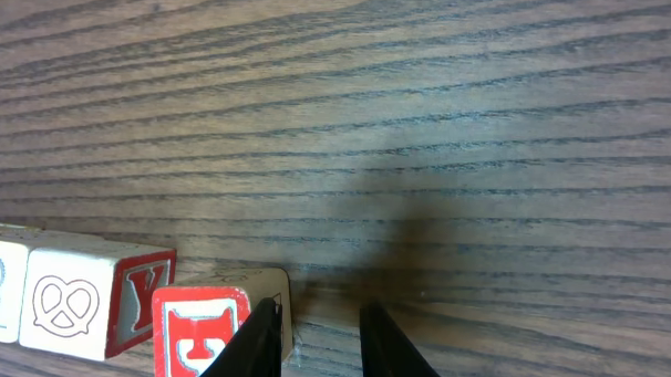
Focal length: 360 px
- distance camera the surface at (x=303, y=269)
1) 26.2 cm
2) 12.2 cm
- 2)
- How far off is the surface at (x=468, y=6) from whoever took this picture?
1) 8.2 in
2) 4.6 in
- 2)
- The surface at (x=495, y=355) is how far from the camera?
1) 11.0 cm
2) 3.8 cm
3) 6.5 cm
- 1)
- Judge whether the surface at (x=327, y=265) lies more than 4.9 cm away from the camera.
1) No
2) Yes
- 2)
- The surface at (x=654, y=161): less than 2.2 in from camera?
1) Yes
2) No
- 2)
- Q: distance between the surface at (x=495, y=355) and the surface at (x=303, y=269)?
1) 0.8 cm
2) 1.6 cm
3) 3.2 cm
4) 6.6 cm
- 4)
